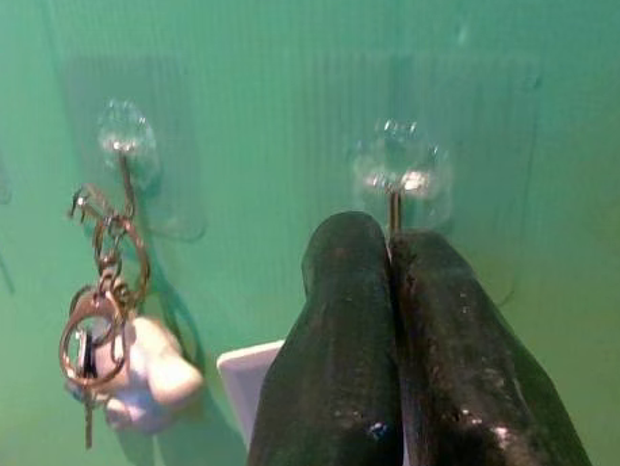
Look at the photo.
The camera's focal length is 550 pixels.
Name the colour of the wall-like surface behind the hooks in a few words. Green
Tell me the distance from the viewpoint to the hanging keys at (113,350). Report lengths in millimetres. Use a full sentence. In this image, the depth of the hanging keys at (113,350) is roughly 199 mm.
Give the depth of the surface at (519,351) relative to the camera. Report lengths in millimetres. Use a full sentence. Relative to the camera, the surface at (519,351) sits at a depth of 65 mm.
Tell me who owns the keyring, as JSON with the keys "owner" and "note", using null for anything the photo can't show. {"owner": null, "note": "The photo can't show who owns the keyring."}
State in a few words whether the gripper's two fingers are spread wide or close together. Close together
